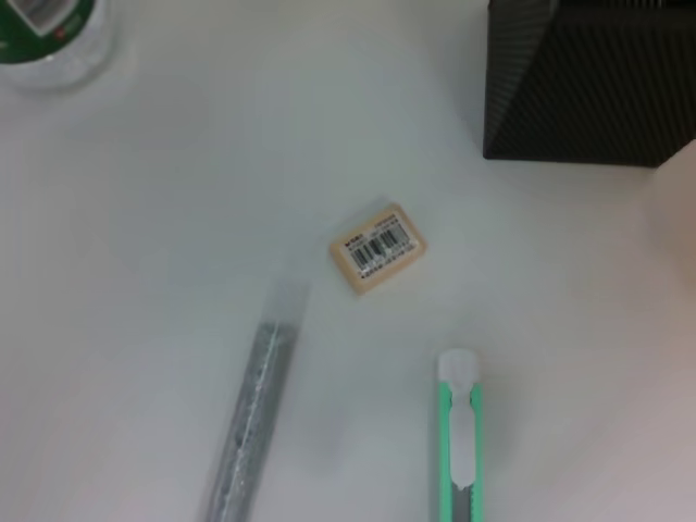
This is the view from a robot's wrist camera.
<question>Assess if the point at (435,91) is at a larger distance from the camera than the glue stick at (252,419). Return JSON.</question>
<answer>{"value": true}</answer>
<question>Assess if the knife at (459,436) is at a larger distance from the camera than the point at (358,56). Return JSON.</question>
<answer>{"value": false}</answer>
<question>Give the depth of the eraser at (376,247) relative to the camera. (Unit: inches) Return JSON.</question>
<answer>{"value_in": 9.7}</answer>
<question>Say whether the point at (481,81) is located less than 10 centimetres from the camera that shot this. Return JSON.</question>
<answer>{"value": false}</answer>
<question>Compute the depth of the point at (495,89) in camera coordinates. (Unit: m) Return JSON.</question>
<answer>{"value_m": 0.250}</answer>
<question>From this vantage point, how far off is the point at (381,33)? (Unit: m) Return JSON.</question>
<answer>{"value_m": 0.279}</answer>
